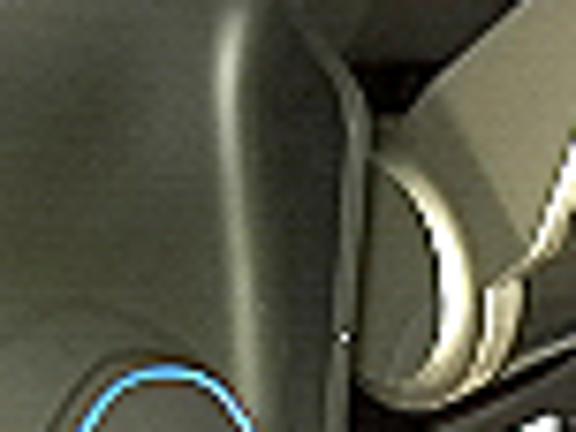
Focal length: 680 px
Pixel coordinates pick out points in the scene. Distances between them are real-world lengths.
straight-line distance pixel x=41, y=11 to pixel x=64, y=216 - 6.9 centimeters
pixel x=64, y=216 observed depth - 24.4 centimeters
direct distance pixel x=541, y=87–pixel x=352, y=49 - 12.9 centimeters
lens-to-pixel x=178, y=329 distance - 27.7 centimeters
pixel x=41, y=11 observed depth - 23.1 centimeters
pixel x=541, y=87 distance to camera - 22.3 centimeters
